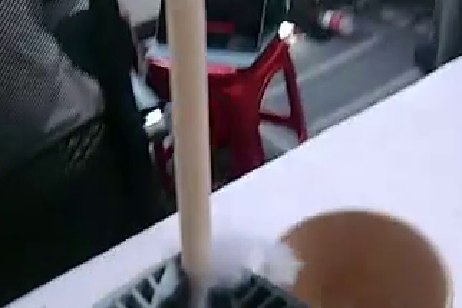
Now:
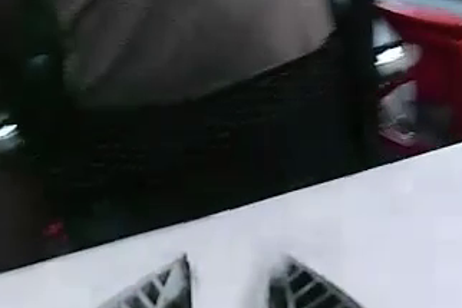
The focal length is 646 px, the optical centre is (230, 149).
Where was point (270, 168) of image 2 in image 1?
[64, 237]
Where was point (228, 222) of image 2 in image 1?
[6, 305]
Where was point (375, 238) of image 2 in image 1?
hidden
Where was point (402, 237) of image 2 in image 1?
hidden
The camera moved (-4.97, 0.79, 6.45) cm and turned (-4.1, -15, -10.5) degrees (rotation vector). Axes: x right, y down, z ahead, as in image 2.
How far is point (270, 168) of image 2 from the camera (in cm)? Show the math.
Same point in image 1: (64, 237)
Lens distortion: small
Corrected for the turn = (64, 237) rotated by (4.1, 15, 10.5) degrees = (228, 173)
Disparity in x = 228 - 270 = -42 px
Pixels from centre = 228 - 230 = -2 px
Depth = (focal length * move right - pixels from centre * move ahead) / disparity = (646 * (-4.97) - (-2) * 6.45) / (-42) = (-3210.62 - (-12.9)) / (-42) = -3197.72 / (-42) = 76.1 cm
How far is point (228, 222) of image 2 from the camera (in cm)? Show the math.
Same point in image 1: (6, 305)
Lens distortion: small
Corrected for the turn = (6, 305) rotated by (4.1, 15, 10.5) degrees = (166, 224)
Disparity in x = 166 - 228 = -62 px
Pixels from centre = 166 - 230 = -64 px
Depth = (focal length * move right - pixels from centre * move ahead) / disparity = (646 * (-4.97) - (-64) * 6.45) / (-62) = (-3210.62 - (-412.8)) / (-62) = -2797.82 / (-62) = 45.1 cm
